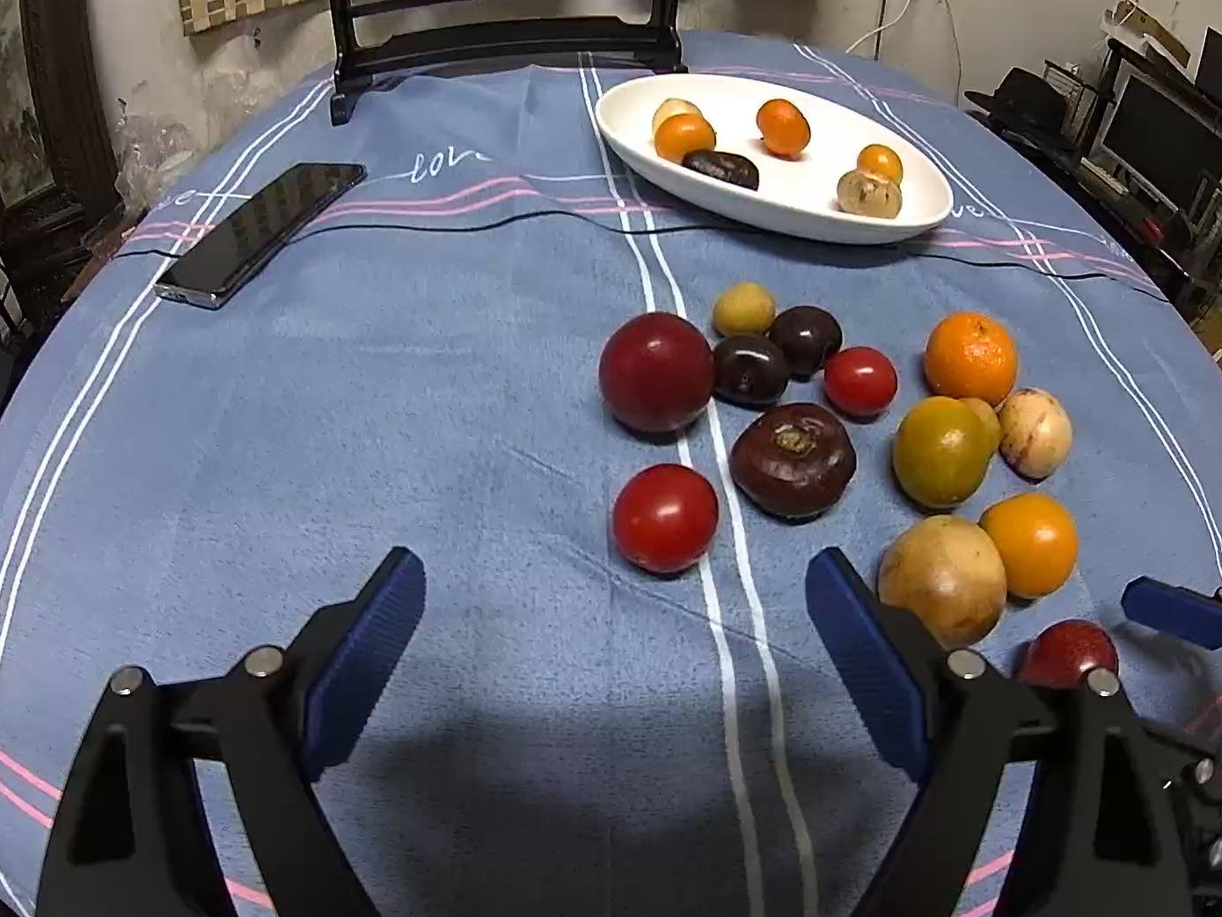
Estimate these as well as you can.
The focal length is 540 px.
**In the displayed image, does the bright red tomato near (664, 511) lie down or up relative to the orange tomato near (972, 360)?**
down

**With respect to the camera, is the bright red tomato near (664, 511) moved farther or closer when it's brought to the white oval plate near (771, 209)?**
farther

**depth relative to the camera, the bright red tomato near (664, 511) vs the black phone: farther or closer?**
closer

